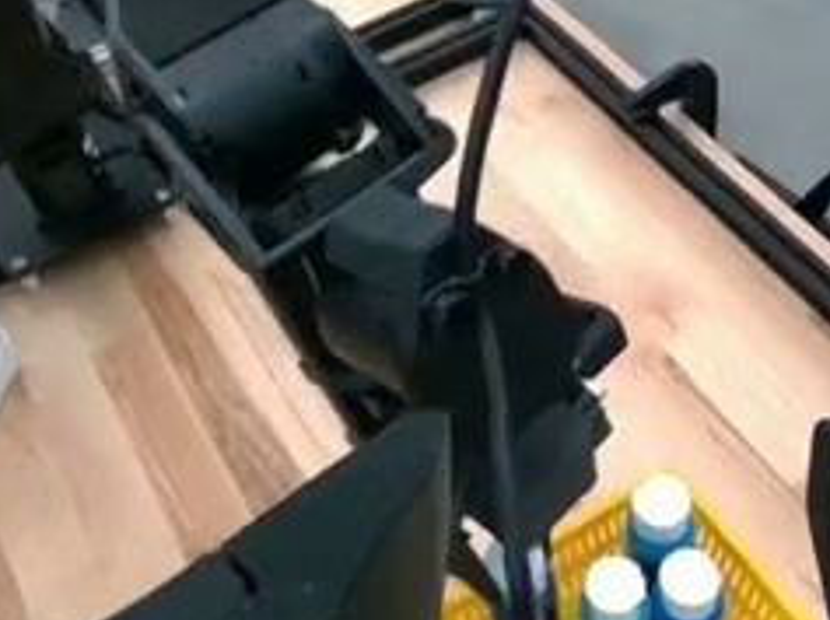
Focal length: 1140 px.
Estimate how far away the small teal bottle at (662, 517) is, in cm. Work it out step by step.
True size ≈ 4.1 cm
Edges: (627, 550), (689, 494)
Size in pixels = √((689 − 627)² + (550 − 494)²) = 84 px
Distance = focal length × true size / size in pixels = 1140 × 4.1 / 84 = 55.6 cm
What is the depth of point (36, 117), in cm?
74.1
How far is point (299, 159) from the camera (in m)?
0.384
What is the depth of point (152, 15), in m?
0.375
